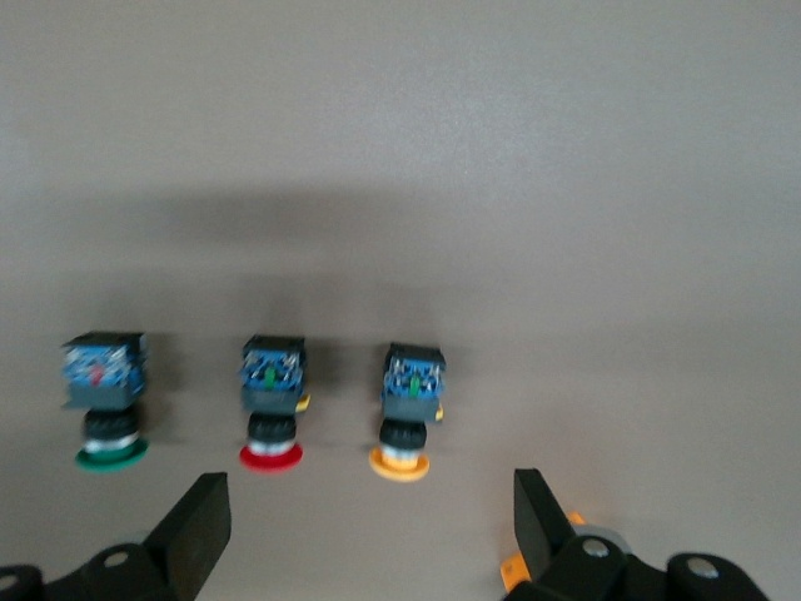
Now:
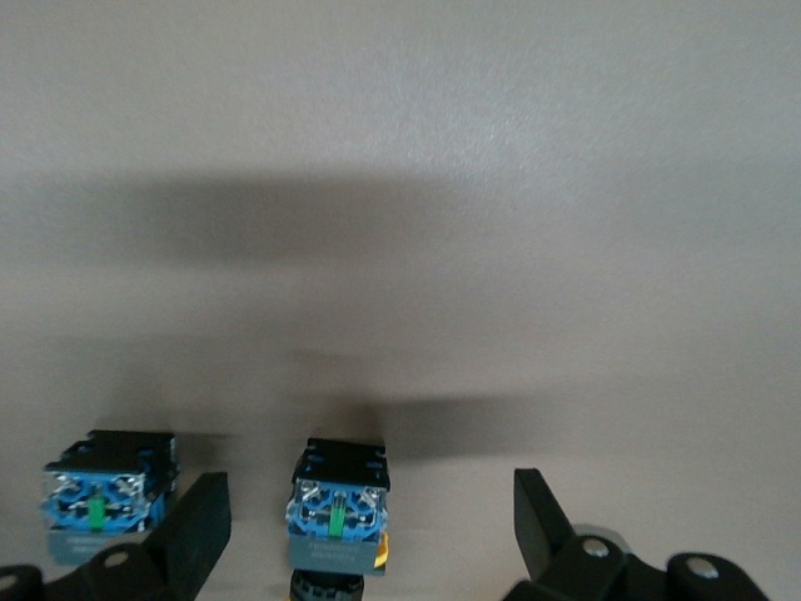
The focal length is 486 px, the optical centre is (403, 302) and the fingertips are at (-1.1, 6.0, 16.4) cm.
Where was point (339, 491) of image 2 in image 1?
[417, 366]
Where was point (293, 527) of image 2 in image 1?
[387, 390]
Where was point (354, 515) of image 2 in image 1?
[425, 383]
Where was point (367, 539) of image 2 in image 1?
[431, 400]
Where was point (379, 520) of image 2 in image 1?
[440, 387]
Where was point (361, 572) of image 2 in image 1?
[425, 422]
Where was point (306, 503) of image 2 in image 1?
[395, 375]
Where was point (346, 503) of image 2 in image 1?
[420, 376]
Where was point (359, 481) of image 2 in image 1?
[429, 358]
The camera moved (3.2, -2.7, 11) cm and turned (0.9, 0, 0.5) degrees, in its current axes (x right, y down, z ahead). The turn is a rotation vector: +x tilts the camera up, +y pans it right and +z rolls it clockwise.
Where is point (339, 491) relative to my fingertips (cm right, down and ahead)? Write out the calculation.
Match in image 1: (417, 366)
Lens distortion: small
Corrected for the turn = (417, 366) rotated by (-0.9, 0, -0.5) degrees = (418, 374)
Disparity in y = 374 - 491 = -117 px
Pixels from centre = 374 - 302 = 72 px
Depth = (focal length · move down - pixels from centre · move ahead) / disparity = (486 · (-2.7) - 72 · 11) / (-117) = (-1312.2 - 792) / (-117) = -2104.2 / (-117) = 18.0 cm
Right of the camera = (x - centre x) · depth / focal length = (339 - 403) · 18.0 / 486 = -2.4 cm
Down from the camera = (y - centre y) · depth / focal length = (491 - 302) · 18.0 / 486 = 7.0 cm
From the fingertips = (right, down, depth) - fingertips = (-2.4, 7.0, 18.0) - (-1.1, 6.0, 16.4) = (-1.3, 1.0, 1.6) cm
Between the fingers? maybe
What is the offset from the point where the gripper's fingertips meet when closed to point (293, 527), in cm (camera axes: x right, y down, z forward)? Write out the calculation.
Match in image 1: (387, 390)
Lens distortion: small
Corrected for the turn = (387, 390) rotated by (-0.9, 0, -0.5) degrees = (388, 398)
Disparity in y = 398 - 527 = -129 px
Pixels from centre = 398 - 302 = 96 px
Depth = (focal length · move down - pixels from centre · move ahead) / disparity = (486 · (-2.7) - 96 · 11) / (-129) = (-1312.2 - 1056) / (-129) = -2368.2 / (-129) = 18.4 cm
Right of the camera = (x - centre x) · depth / focal length = (293 - 403) · 18.4 / 486 = -4.2 cm
Down from the camera = (y - centre y) · depth / focal length = (527 - 302) · 18.4 / 486 = 8.5 cm
From the fingertips = (right, down, depth) - fingertips = (-4.2, 8.5, 18.4) - (-1.1, 6.0, 16.4) = (-3.1, 2.5, 2.0) cm
Between the fingers? no
